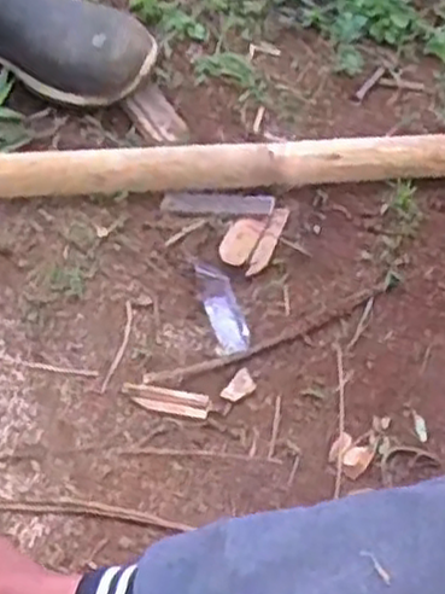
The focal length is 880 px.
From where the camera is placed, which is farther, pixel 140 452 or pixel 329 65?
pixel 329 65

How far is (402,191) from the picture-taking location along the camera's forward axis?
73.8cm

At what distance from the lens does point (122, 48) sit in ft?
2.578

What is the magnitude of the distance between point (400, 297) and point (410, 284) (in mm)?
16

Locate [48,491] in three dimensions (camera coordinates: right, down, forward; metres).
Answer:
(-0.126, 0.142, 0.643)

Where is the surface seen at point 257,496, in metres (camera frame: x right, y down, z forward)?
(0.025, 0.144, 0.629)

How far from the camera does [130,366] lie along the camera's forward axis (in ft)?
2.253

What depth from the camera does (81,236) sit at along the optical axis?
762mm

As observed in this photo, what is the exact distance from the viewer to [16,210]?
78.2 centimetres

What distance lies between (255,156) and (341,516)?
1.180ft

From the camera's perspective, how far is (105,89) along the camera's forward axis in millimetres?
799

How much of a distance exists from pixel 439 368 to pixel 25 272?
347 mm

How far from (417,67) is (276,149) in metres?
0.190

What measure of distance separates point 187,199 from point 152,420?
20.5 cm

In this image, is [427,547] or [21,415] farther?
[21,415]

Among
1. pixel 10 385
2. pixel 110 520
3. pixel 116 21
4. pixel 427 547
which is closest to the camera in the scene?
pixel 427 547

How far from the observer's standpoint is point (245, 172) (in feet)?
2.481

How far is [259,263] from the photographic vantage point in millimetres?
724

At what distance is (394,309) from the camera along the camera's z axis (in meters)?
0.701

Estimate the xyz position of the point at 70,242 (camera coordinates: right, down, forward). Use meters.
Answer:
(-0.127, -0.046, 0.759)

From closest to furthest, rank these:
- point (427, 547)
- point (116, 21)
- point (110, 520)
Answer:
1. point (427, 547)
2. point (110, 520)
3. point (116, 21)

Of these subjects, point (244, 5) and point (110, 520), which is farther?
point (244, 5)

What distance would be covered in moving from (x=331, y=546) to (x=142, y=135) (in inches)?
17.95
